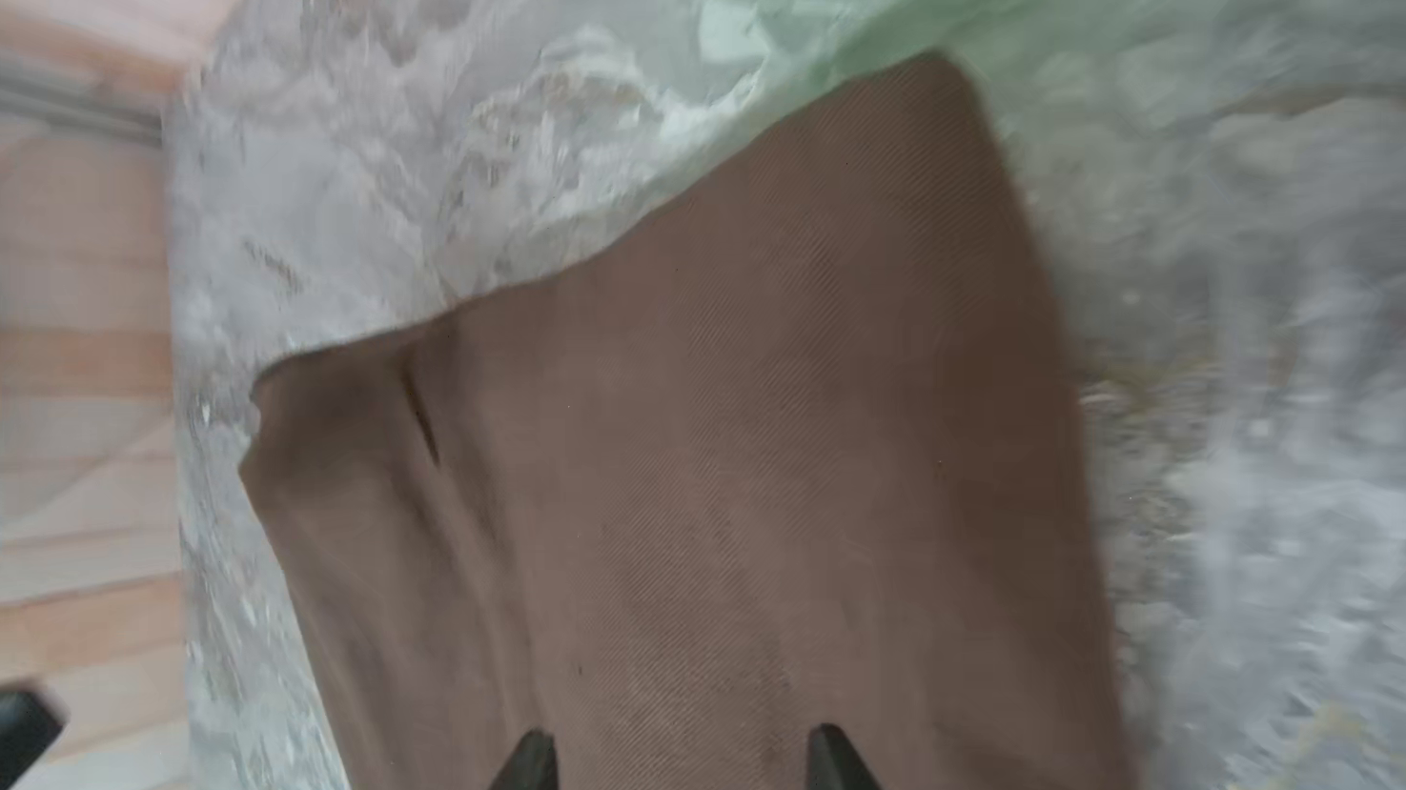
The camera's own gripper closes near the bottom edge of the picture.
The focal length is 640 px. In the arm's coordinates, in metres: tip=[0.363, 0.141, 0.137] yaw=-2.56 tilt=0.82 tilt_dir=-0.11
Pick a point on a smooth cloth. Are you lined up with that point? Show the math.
Smooth cloth: pixel (683, 507)
Spot straight below the gripper: (867, 630)
Error right in the image: about -0.053 m
Error up in the image: about 0.024 m
Image right, in the arm's axes = (cos(yaw), sin(yaw)) = (cos(-2.56), sin(-2.56)) = (-0.836, -0.549)
Image up, in the arm's axes = (-sin(yaw), cos(yaw)) = (0.549, -0.836)
Move = error right * image right + error up * image up = -0.053 * (-0.836, -0.549) + 0.024 * (0.549, -0.836) = (0.057, 0.009) m
Goal = tip + move = (0.363, 0.141) + (0.057, 0.009) = (0.420, 0.150) m
Distance to move = sqrt(0.057^2 + 0.009^2) = 0.058 m
Lined up (within 0.02 m)? 0.058 >= 0.02, so no
